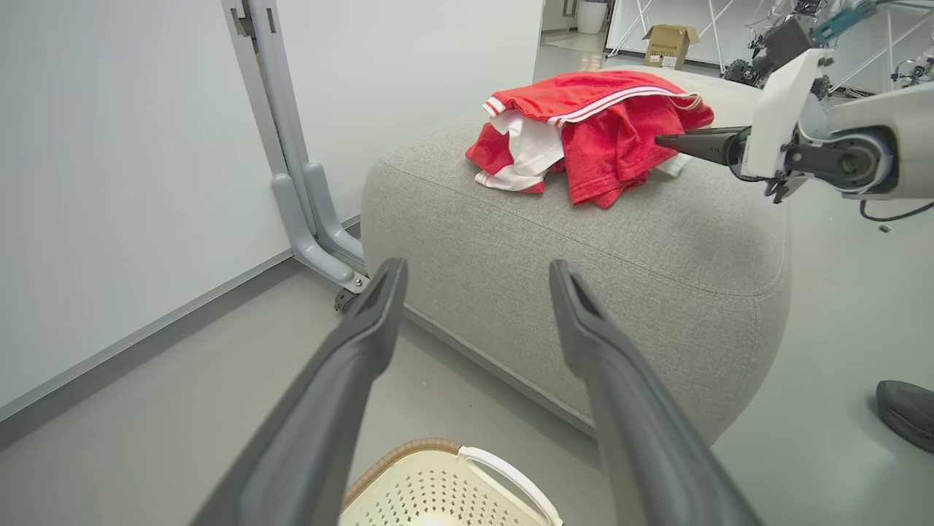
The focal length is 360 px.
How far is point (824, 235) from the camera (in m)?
1.021
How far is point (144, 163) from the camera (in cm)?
48.0
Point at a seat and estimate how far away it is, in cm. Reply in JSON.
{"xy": [584, 256], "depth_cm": 36.2}
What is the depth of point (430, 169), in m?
0.473
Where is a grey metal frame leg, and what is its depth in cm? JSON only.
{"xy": [306, 182], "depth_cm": 70.2}
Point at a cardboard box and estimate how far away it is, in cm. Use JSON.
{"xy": [668, 44], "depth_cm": 275.7}
